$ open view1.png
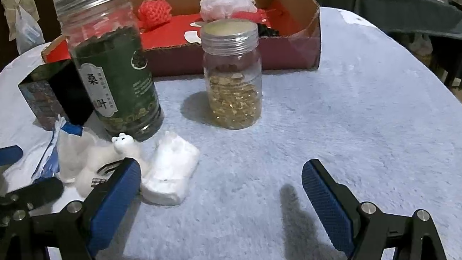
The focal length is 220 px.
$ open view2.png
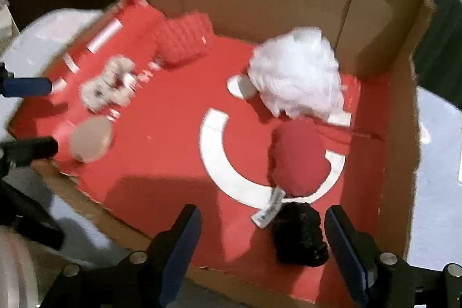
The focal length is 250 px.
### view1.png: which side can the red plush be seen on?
Left

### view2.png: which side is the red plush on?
Right

